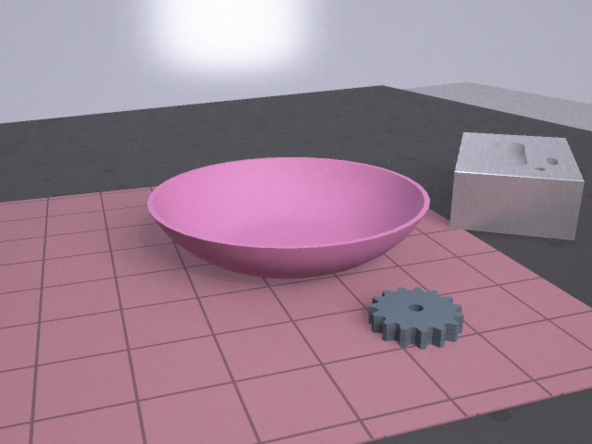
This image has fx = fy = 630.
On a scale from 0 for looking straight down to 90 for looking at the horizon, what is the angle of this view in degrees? 69
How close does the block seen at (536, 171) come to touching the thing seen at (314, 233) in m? 0.031
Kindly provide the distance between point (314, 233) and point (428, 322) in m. 0.132
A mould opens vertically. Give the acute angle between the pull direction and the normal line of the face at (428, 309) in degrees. 0
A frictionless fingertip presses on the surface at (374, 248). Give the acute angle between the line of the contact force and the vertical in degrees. 58
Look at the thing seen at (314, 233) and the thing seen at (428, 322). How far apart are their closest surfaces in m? 0.019
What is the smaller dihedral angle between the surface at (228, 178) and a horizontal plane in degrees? 55
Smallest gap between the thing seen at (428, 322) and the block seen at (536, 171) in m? 0.113
